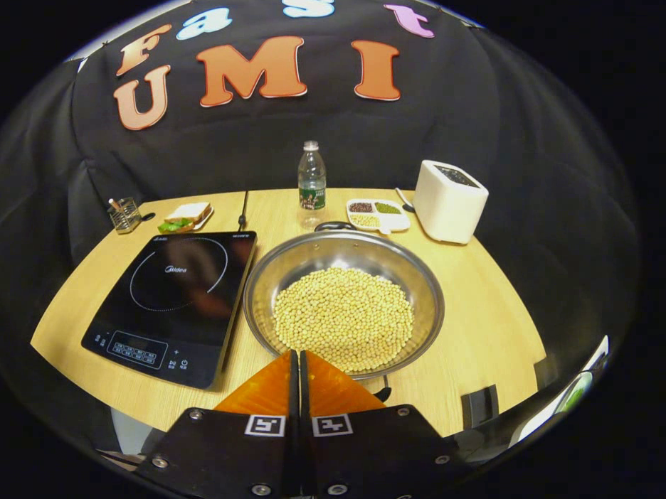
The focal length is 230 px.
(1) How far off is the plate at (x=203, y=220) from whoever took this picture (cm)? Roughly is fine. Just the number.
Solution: 52
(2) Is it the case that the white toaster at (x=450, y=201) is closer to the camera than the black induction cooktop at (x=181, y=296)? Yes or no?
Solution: no
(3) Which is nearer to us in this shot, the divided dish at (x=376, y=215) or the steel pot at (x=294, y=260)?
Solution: steel pot
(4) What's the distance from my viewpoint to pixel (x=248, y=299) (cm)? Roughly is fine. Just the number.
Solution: 25
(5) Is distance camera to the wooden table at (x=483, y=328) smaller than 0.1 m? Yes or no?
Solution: no
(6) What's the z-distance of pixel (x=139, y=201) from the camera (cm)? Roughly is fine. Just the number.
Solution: 70
